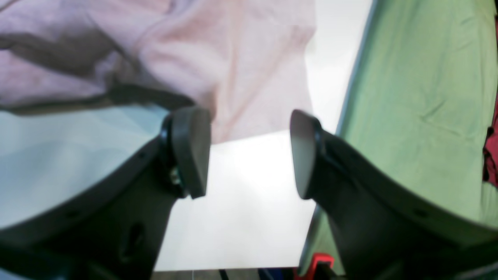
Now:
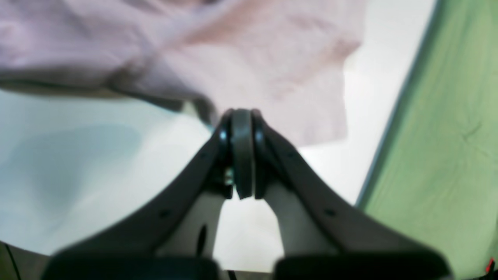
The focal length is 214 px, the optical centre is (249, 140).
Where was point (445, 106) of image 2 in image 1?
[400, 89]
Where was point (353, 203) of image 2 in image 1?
hidden
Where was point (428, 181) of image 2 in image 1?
[392, 163]
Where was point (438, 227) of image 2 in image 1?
hidden
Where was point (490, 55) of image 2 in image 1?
[440, 36]
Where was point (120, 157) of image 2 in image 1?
[62, 167]
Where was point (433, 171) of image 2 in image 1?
[396, 153]
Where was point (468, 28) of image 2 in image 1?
[413, 12]
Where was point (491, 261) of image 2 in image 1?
hidden
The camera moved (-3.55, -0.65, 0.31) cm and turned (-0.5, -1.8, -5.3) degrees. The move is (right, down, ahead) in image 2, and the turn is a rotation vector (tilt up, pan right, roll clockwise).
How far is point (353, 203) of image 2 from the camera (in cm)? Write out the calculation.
Same point in image 1: hidden, so can't triangulate
Depth ≈ 23.0 cm
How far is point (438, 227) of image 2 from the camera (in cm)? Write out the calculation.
Same point in image 1: hidden, so can't triangulate
Depth ≈ 29.4 cm
